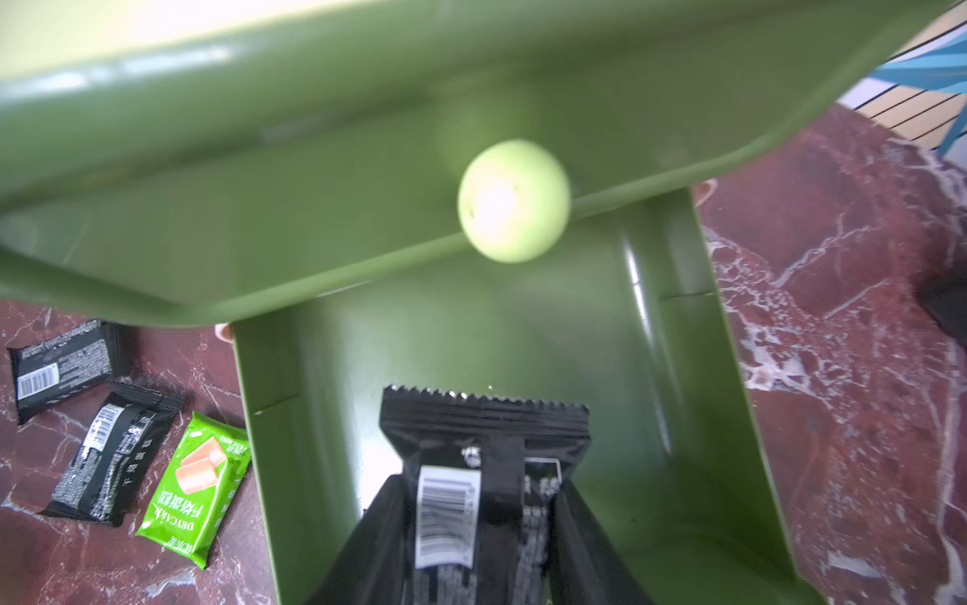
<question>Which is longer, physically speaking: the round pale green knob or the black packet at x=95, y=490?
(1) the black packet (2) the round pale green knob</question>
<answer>1</answer>
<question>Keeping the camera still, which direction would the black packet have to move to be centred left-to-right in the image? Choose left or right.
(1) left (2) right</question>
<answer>2</answer>
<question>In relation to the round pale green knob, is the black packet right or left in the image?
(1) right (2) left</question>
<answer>2</answer>
